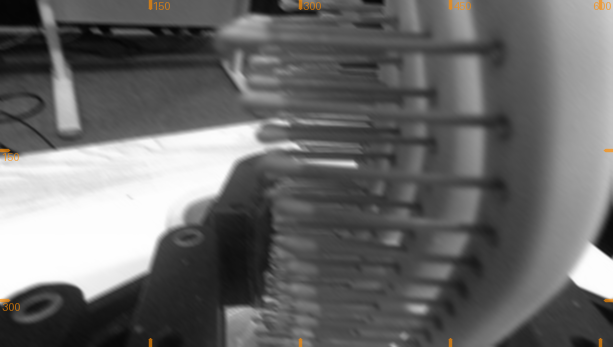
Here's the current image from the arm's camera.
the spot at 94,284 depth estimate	8.1 inches.
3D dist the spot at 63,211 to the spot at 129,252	2.4 inches.
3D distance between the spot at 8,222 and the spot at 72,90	51.8 inches.
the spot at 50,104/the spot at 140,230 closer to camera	The spot at 140,230.
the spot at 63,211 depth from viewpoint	9.4 inches.
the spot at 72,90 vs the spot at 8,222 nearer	The spot at 8,222.
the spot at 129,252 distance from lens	8.9 inches.
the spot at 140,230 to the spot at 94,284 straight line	1.9 inches.
